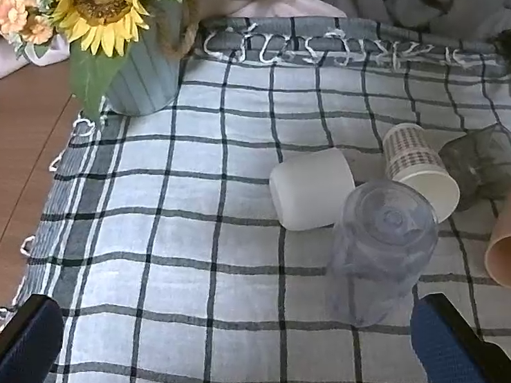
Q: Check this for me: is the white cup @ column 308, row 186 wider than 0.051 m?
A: yes
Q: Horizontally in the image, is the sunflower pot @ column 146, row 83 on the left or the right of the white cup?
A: left
